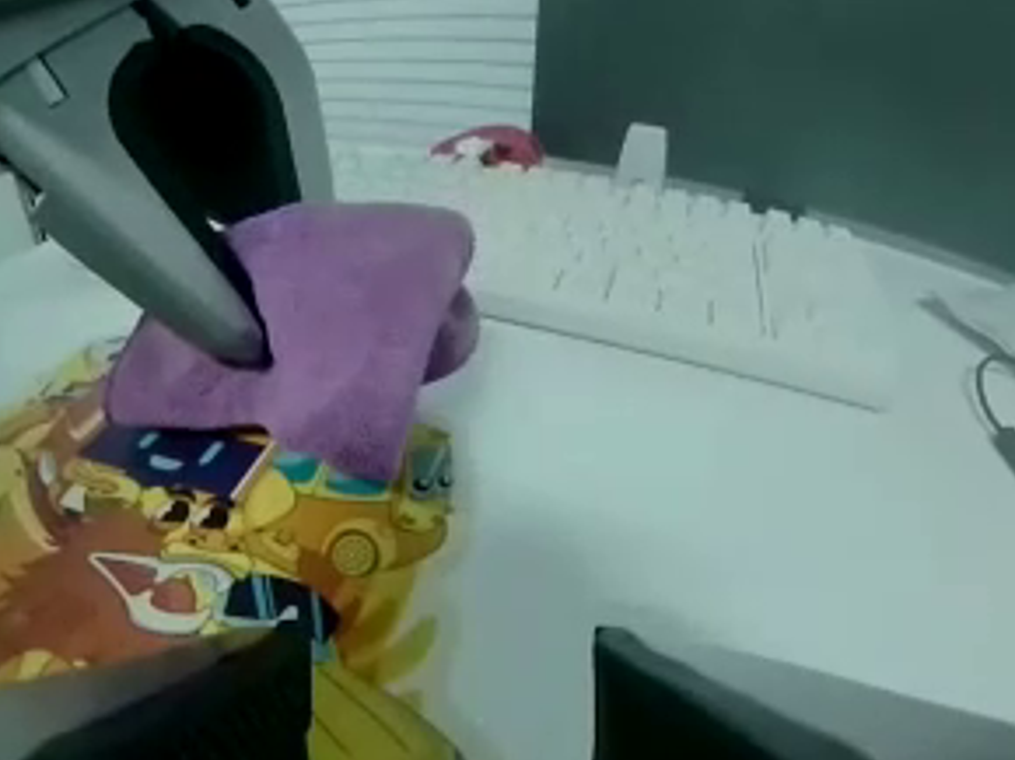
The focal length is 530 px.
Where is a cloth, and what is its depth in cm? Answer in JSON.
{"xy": [323, 313], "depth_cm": 12.4}
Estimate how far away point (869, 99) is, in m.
0.308
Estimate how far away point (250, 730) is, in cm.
6.8
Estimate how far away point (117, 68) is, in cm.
10.9
